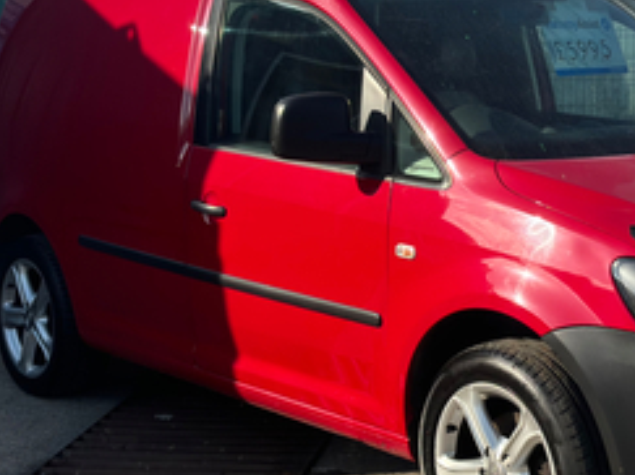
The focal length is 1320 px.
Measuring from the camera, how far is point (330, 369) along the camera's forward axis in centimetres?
408

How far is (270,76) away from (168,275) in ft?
2.63

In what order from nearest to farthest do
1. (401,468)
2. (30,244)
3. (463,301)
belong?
1. (463,301)
2. (401,468)
3. (30,244)

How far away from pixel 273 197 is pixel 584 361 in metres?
1.32

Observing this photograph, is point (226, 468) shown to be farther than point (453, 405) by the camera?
Yes

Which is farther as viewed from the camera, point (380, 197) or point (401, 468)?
point (401, 468)

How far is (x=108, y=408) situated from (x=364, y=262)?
6.16ft

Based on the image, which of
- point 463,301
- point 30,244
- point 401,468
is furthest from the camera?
point 30,244

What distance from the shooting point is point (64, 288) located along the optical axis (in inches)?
209

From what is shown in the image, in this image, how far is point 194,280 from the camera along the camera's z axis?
4.58 meters

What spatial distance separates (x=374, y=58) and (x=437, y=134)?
0.39 metres

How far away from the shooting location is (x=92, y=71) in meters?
5.14

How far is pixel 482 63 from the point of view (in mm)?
4099

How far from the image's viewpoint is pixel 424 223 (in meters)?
3.67

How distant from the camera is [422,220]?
3.68 meters

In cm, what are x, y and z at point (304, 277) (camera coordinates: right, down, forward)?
(-4, 12, 411)

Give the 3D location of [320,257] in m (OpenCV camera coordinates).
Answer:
(0.01, 0.06, 4.04)

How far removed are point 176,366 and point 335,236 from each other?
3.49ft

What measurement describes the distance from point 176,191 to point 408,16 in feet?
3.39

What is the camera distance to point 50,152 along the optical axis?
5303 millimetres

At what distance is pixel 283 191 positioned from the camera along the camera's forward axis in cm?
417

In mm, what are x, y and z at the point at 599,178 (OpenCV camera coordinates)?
(766, -158, 3545)
